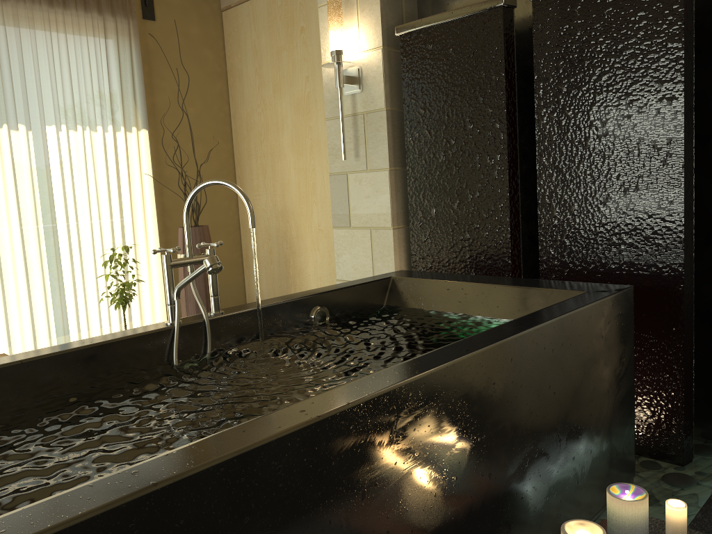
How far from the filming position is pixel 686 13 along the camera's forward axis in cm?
220

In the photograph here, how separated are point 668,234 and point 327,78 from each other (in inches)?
77.9

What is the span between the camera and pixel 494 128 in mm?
2778

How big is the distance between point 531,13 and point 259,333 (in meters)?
1.96

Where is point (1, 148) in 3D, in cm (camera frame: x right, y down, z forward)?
(-204, -63, 355)

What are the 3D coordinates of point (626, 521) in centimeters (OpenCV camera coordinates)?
(64, 62, 145)

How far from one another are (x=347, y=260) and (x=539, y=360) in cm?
193

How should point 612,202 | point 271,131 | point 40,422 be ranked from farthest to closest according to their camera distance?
point 271,131 > point 612,202 > point 40,422

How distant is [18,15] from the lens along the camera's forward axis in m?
3.59

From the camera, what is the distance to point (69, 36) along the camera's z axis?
380cm

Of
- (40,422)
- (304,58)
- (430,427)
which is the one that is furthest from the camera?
(304,58)

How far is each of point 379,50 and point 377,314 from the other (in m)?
1.46

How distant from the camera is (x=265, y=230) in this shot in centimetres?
456

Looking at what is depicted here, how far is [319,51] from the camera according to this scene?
12.9 ft

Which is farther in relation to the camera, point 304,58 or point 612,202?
point 304,58

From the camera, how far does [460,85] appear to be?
113 inches

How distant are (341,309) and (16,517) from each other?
1737mm

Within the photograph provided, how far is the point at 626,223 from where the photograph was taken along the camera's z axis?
242 cm

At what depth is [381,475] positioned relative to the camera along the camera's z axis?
1.24m

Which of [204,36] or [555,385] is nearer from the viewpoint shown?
[555,385]

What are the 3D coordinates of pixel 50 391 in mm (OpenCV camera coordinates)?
(-847, 372, 1710)

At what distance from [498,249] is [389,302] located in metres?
0.59

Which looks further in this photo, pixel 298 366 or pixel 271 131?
pixel 271 131
